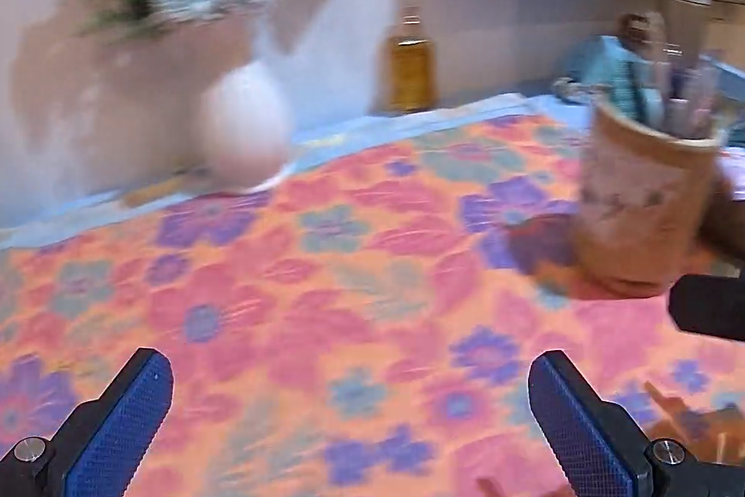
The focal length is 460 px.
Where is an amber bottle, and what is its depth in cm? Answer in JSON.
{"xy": [412, 59], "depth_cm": 51.6}
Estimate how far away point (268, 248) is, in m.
0.362
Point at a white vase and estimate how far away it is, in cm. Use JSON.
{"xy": [242, 133], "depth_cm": 38.9}
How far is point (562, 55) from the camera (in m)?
0.610
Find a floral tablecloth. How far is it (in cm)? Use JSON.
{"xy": [320, 294], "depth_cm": 31.5}
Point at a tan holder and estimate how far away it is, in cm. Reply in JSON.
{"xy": [644, 204], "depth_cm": 23.4}
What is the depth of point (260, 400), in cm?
24.9
